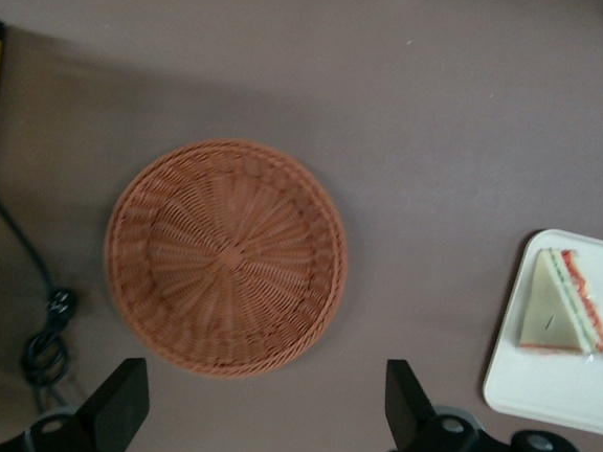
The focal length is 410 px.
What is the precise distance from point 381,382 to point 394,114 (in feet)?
1.206

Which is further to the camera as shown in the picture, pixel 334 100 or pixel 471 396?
pixel 471 396

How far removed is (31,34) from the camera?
51.6 centimetres

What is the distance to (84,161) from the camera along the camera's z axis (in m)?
0.530

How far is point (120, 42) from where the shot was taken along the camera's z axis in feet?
1.701

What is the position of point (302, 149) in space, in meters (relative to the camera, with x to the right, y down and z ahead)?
(0.001, -0.100, 0.533)

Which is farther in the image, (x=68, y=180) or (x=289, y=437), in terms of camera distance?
(x=289, y=437)

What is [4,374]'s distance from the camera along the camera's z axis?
55.6 cm

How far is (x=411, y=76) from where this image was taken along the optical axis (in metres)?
0.528

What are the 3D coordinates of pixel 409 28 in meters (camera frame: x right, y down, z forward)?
(0.138, -0.252, 0.523)

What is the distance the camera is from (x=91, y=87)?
52.3cm

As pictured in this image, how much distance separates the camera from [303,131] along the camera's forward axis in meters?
0.532

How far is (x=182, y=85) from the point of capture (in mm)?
524

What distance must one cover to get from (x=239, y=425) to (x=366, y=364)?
201mm

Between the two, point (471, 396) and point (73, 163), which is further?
point (471, 396)

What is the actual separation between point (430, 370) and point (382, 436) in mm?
119

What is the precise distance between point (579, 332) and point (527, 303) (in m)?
0.067

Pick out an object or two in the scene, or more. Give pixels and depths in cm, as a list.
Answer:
- plug [51, 331]: 53.6 cm
- tray [549, 391]: 56.9 cm
